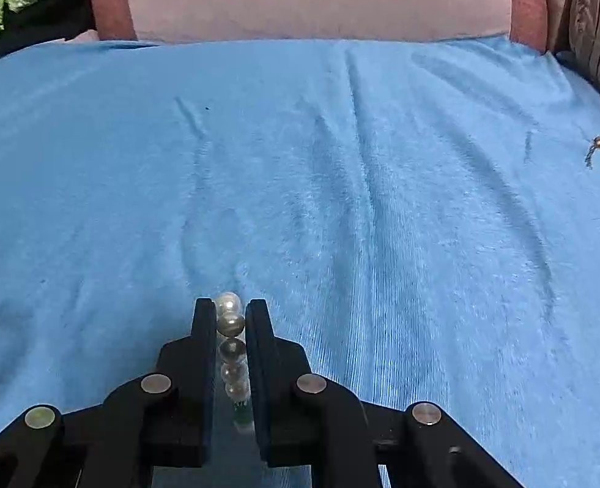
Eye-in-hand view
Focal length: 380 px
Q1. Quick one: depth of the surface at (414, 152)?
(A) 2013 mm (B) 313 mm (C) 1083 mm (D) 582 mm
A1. B

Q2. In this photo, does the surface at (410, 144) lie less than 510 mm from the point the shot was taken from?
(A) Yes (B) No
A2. A

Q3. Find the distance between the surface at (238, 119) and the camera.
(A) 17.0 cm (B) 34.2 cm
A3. B

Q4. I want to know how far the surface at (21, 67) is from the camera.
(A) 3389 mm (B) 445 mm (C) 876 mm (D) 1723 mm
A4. B

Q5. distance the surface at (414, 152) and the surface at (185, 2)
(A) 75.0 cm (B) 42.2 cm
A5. B

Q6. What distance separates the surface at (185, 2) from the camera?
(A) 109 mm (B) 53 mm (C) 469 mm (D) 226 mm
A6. C

